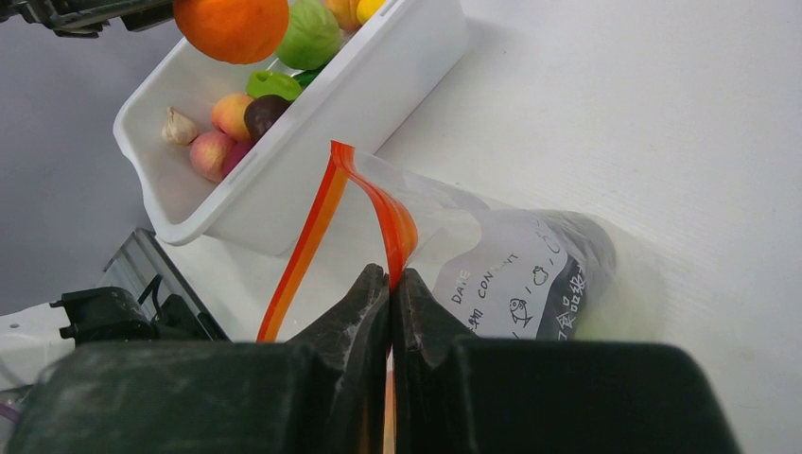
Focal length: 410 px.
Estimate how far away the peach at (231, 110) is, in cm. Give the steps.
True size ≈ 6.2 cm
Opposite edges: (230, 136), (233, 93)
Apparent size = √((233 - 230)² + (136 - 93)²) = 43 px
Distance = focal length × true size / apparent size = 410 × 6.2 / 43 = 59.1 cm
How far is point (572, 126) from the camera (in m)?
0.404
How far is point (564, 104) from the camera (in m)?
0.417
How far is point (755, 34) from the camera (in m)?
0.360
